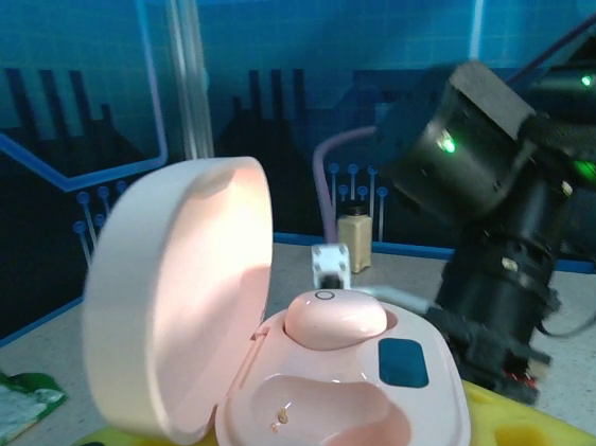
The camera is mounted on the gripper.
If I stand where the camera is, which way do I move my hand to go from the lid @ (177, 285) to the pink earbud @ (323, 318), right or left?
right
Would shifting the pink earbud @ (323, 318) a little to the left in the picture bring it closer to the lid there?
yes
